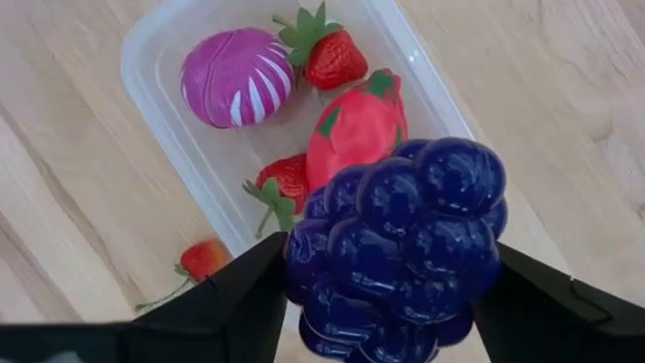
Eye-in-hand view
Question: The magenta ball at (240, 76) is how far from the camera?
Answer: approximately 17.3 cm

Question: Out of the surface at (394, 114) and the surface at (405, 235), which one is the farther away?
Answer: the surface at (394, 114)

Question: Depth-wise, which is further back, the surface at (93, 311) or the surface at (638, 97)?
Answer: the surface at (93, 311)

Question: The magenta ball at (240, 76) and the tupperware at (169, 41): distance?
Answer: approximately 3.9 cm

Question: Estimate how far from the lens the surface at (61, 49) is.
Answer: approximately 23.5 cm

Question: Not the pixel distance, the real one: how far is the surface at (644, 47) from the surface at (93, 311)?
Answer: approximately 37.0 cm

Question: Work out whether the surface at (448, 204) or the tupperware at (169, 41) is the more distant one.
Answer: the tupperware at (169, 41)

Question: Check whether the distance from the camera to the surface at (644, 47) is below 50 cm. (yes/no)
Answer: yes

